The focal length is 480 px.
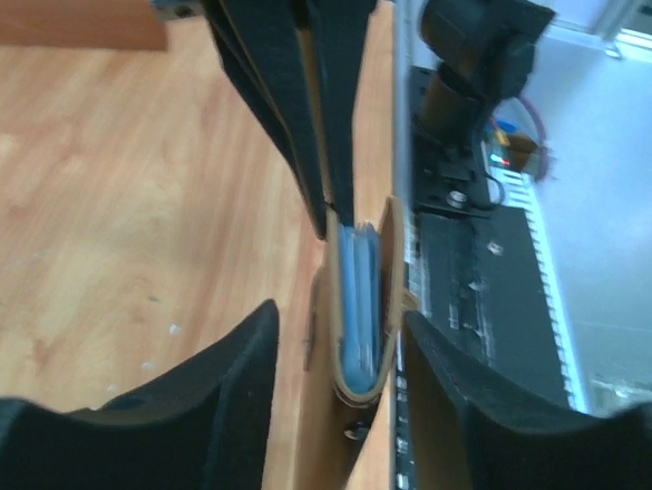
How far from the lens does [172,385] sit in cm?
8.6

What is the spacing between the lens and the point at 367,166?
41.3 cm

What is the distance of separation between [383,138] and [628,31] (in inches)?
19.57

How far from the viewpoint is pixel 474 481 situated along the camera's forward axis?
7.0 centimetres

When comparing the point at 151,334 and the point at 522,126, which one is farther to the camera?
the point at 522,126

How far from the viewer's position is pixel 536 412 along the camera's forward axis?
7.0cm

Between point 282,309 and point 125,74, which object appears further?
point 125,74

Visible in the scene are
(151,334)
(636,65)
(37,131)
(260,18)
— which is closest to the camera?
(260,18)

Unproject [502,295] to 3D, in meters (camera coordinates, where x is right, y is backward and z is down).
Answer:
(0.130, -0.351, 0.037)

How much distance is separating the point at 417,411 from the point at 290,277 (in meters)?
0.22

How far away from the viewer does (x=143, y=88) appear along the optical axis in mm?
423

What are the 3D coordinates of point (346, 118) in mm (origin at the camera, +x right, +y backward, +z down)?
(6, -139, -36)

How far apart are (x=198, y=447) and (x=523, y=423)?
0.04 m

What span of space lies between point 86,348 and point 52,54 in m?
0.29

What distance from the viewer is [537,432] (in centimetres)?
4.8

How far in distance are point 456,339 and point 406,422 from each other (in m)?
0.07

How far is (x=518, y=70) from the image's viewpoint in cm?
34.8

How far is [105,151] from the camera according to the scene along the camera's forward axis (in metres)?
0.37

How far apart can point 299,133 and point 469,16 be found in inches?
10.12

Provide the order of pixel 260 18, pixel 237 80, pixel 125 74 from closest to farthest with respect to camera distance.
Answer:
pixel 260 18
pixel 237 80
pixel 125 74

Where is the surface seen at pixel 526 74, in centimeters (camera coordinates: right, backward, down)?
(15.0, -35.5, -12.8)

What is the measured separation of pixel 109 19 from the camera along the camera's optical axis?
42.7 centimetres

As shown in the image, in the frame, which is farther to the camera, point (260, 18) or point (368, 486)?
point (368, 486)
